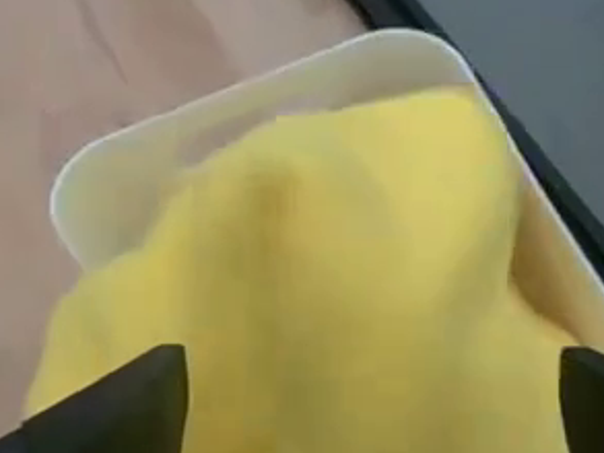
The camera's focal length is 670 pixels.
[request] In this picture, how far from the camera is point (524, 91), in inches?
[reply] Close to 44.7 in.
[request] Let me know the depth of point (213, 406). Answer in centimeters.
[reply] Around 15.6 cm.
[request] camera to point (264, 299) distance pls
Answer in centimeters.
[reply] It's about 15.4 cm away.
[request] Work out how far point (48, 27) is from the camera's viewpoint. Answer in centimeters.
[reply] Maybe 34.8 cm.
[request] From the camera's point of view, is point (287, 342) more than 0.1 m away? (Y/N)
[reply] Y
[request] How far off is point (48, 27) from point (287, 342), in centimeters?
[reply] 26.5 cm
